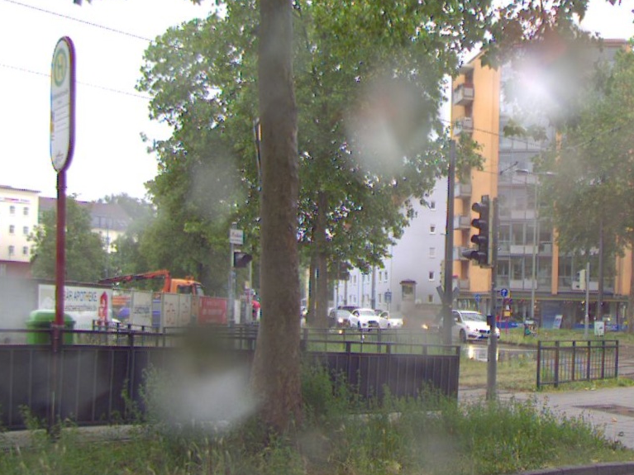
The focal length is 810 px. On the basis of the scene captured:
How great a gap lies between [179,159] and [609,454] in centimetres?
2323

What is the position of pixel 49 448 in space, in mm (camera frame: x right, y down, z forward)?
(-2203, 1688, 6801)

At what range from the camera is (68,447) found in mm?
6591

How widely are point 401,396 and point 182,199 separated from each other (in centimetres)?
2480

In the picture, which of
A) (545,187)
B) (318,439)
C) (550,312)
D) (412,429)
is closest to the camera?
(318,439)

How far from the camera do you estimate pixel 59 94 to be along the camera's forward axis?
7658 mm

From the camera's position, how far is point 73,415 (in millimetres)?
7593

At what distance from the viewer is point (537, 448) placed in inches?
306

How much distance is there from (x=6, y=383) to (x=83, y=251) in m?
56.5

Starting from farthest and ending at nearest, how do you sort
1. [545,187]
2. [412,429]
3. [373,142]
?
[545,187], [373,142], [412,429]

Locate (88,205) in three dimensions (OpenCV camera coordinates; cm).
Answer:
(-1738, -228, 6482)

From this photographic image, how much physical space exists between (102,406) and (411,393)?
10.2 ft

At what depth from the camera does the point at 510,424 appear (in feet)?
28.0

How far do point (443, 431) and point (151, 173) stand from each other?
912 inches

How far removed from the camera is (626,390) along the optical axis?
49.1 feet

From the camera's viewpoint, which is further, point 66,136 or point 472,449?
point 66,136

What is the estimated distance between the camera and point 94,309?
80.6 ft

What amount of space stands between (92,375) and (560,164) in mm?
51556

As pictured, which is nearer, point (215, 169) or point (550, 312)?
point (215, 169)

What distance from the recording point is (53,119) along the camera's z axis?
25.5ft

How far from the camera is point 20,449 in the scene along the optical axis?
21.7 feet

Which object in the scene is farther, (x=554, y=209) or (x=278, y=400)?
(x=554, y=209)

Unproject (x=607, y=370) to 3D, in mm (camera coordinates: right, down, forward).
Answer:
(6691, 2916, 18077)
